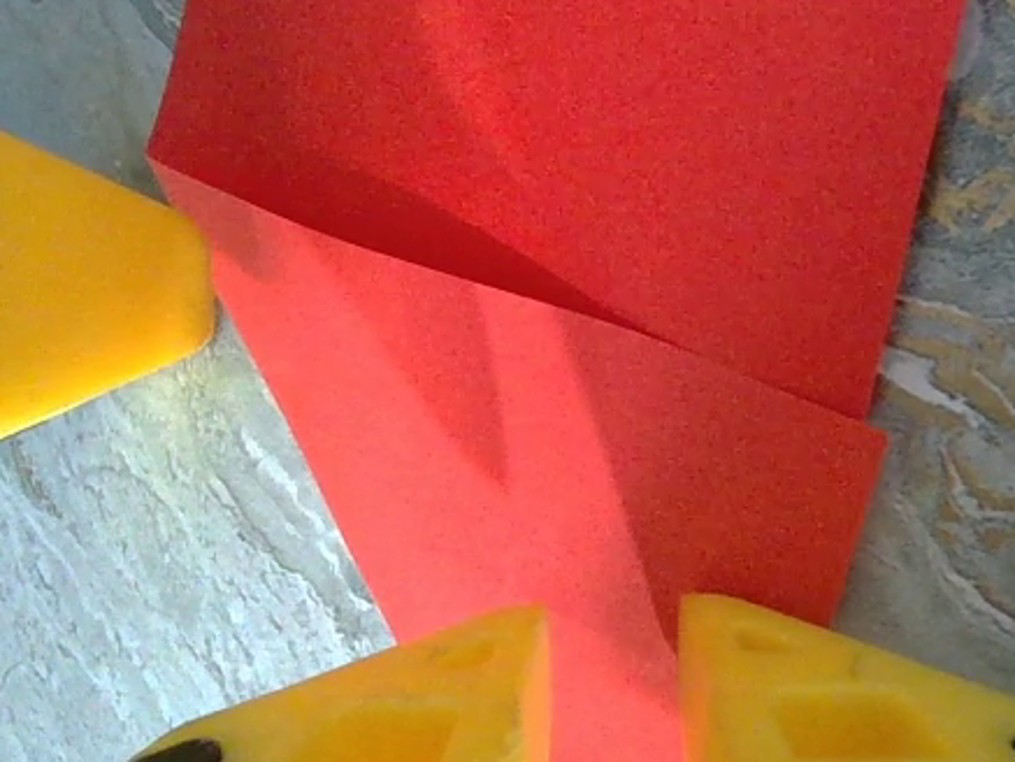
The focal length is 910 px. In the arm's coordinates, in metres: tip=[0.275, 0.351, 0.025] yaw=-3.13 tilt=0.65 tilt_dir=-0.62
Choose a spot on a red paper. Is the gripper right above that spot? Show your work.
Red paper: at (565, 49)
Where the gripper would land: (637, 628)
Error right in the image: about -0.004 m
Error up in the image: about 0.061 m
Image right, in the arm's axes = (cos(yaw), sin(yaw)) = (cos(-3.13), sin(-3.13)) = (-1.000, -0.012)
Image up, in the arm's axes = (-sin(yaw), cos(yaw)) = (0.012, -1.000)
Move = error right * image right + error up * image up = -0.004 * (-1.000, -0.012) + 0.061 * (0.012, -1.000) = (0.005, -0.061) m
New position = tip + move = (0.275, 0.351) + (0.005, -0.061) = (0.280, 0.290) m
Distance to move = sqrt(0.005^2 + (-0.061)^2) = 0.061 m
Lined up (within 0.02 m)? 0.061 >= 0.02, so no
